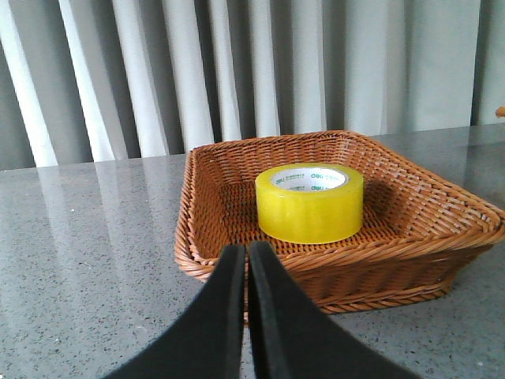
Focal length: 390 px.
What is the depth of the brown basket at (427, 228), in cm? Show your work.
Real size: about 26.3 cm
Edge pixels: (184, 182), (476, 256)
Size in pixels = sqrt((476 - 184)^2 + (256 - 182)^2) = 301 px
Depth = focal length * real size / size in pixels = 390 * 26.3 / 301 = 34.1 cm
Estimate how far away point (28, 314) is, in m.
0.32
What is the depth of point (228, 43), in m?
0.70
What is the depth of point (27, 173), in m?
0.71
